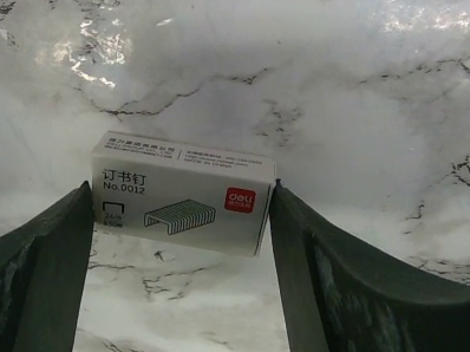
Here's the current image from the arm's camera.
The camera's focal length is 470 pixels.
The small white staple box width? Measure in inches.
about 1.2 inches
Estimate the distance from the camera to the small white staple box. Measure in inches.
about 5.4 inches
